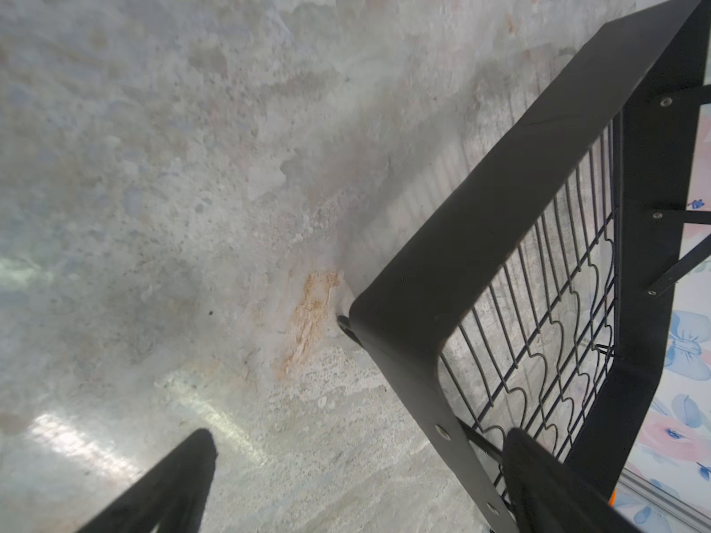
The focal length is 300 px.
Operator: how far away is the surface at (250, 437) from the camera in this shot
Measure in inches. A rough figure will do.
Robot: 6 inches
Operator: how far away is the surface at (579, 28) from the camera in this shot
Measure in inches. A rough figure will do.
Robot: 9 inches
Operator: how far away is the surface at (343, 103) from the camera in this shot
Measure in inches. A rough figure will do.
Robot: 5 inches
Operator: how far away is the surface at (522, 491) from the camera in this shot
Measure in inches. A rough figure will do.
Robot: 3 inches
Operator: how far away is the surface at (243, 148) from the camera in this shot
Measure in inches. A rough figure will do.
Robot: 5 inches
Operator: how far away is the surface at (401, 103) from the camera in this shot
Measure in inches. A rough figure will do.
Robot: 6 inches
